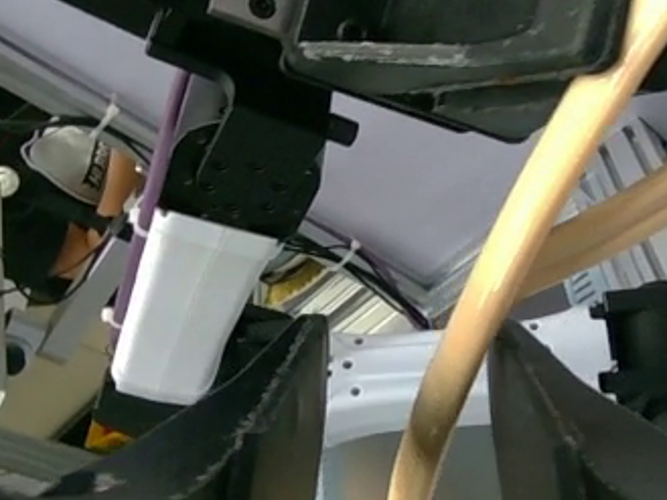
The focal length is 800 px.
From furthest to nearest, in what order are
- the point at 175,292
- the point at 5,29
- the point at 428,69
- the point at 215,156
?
1. the point at 5,29
2. the point at 175,292
3. the point at 215,156
4. the point at 428,69

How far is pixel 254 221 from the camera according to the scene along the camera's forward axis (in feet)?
1.08

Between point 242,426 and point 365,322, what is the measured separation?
0.83 metres

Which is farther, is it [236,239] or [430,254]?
[430,254]

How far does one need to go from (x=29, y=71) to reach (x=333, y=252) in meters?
0.32

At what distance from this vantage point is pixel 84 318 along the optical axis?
29.95 inches

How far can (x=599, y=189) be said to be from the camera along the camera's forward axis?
28.50 inches

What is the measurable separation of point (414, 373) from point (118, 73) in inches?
14.24

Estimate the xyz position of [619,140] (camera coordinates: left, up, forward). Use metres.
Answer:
(-0.273, 0.105, 0.734)

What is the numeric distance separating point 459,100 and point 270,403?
82mm

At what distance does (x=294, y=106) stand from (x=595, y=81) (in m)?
0.19

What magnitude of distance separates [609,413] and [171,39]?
211mm

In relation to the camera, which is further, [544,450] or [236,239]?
[236,239]

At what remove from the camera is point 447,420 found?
132 millimetres

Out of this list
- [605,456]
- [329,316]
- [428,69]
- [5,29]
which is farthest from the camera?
[329,316]

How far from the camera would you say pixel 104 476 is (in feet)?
0.26

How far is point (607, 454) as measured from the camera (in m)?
0.08

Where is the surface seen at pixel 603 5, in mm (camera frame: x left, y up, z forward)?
(-35, 31, 98)

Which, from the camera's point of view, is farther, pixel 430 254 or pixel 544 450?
pixel 430 254

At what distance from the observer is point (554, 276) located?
0.12 metres

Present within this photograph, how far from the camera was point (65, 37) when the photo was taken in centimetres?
63.7

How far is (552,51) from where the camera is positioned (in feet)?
0.34

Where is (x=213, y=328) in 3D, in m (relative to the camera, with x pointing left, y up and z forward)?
(0.058, -0.039, 0.400)
